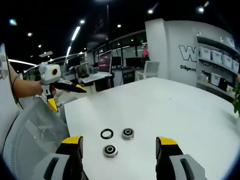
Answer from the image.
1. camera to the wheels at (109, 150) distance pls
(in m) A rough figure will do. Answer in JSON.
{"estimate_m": 0.19}
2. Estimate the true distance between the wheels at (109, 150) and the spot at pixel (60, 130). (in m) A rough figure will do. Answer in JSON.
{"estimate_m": 0.23}
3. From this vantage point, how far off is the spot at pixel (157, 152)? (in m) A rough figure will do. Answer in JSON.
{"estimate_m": 0.10}
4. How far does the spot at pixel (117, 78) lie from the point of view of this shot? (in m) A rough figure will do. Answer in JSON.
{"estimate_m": 2.27}
